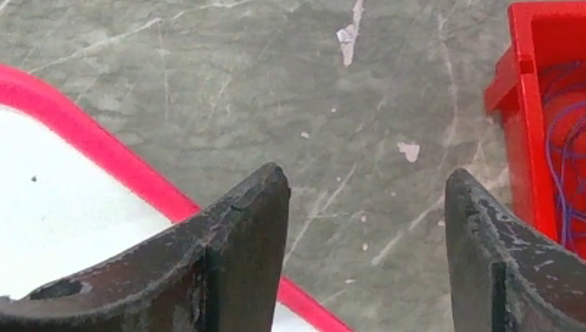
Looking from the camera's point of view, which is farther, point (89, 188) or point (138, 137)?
point (138, 137)

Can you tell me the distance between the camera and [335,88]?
1.237ft

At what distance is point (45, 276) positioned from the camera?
0.142 meters

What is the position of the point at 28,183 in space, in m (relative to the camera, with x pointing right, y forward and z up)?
(-0.050, 0.128, -0.003)

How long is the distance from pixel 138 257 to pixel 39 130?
0.042 meters

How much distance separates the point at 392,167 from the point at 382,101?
0.134 ft

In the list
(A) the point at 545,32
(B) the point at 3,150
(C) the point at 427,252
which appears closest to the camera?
(B) the point at 3,150

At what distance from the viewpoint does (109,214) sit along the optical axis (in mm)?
140

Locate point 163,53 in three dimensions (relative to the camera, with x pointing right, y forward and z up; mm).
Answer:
(-77, 389, 69)

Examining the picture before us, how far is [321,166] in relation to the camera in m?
0.371

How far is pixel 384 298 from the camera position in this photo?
357mm

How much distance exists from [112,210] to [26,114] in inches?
1.15

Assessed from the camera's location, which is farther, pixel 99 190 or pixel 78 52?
pixel 78 52

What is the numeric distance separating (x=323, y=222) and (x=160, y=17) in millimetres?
161

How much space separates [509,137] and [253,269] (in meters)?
0.274

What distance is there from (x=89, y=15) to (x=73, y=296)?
1.146 feet

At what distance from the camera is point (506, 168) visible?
362 millimetres

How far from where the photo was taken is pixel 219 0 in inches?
15.41

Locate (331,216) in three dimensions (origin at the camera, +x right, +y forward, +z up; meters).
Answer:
(0.024, 0.366, -0.029)

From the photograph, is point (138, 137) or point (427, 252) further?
point (138, 137)

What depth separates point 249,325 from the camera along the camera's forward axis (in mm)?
118

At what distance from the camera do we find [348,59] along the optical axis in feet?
1.244

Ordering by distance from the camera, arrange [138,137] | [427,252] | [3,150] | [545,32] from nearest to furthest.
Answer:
[3,150]
[545,32]
[427,252]
[138,137]
